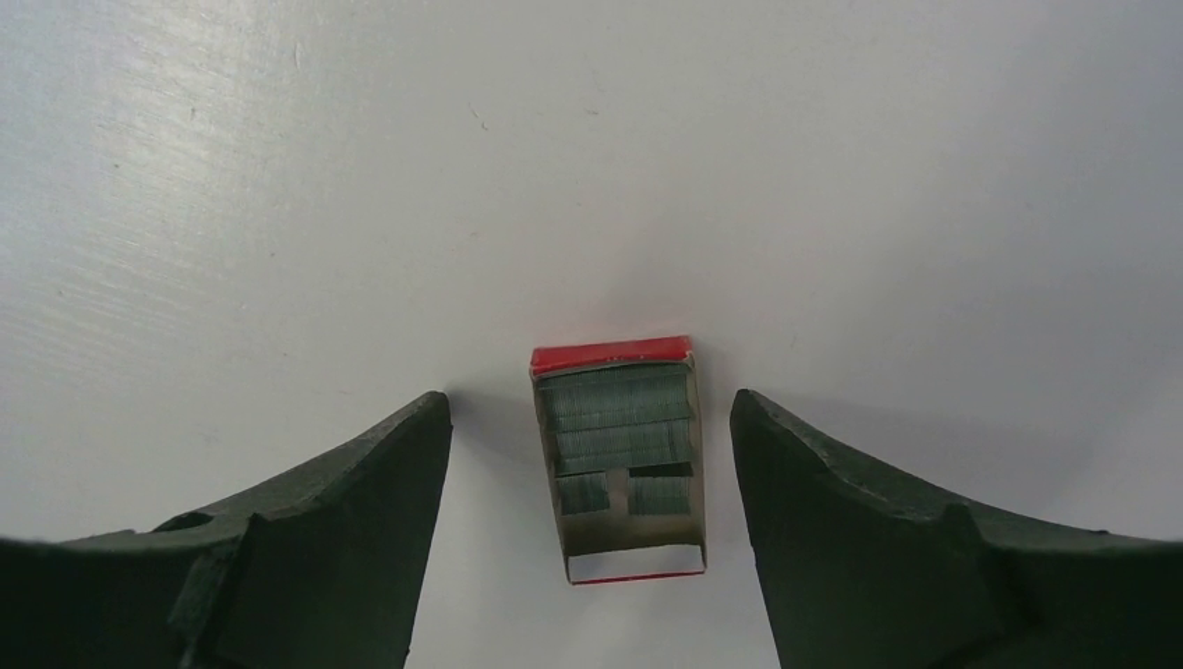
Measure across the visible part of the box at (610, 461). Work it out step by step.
Physical span ≈ 3.8 cm
Edges: (547, 467), (700, 454)
Apparent span = sqrt((700 - 547)^2 + (467 - 454)^2) = 154 px
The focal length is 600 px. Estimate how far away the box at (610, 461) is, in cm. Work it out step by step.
Depth = focal length * physical span / apparent span = 600 * 3.8 / 154 = 14.8 cm
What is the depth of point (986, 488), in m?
0.162
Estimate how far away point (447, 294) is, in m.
0.138
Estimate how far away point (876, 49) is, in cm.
11.9
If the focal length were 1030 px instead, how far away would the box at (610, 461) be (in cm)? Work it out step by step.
Depth = focal length * physical span / apparent span = 1030 * 3.8 / 154 = 25.4 cm
